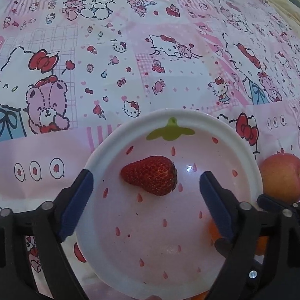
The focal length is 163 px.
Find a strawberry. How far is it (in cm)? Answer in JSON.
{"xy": [150, 178], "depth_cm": 13.0}
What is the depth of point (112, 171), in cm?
13.7
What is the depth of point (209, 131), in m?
0.166
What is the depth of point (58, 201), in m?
0.071
